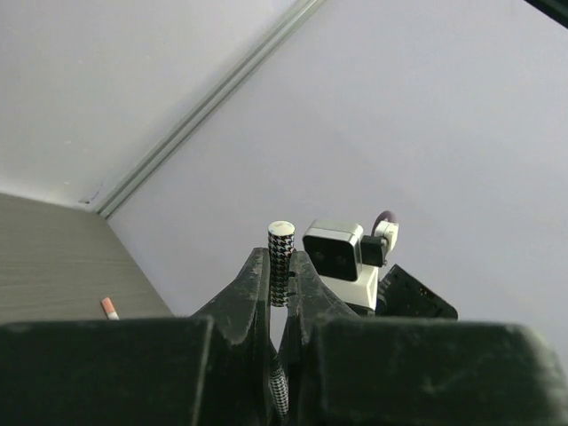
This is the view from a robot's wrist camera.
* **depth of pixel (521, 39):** 72 cm.
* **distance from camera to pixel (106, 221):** 87 cm.
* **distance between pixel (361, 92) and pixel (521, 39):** 31 cm.
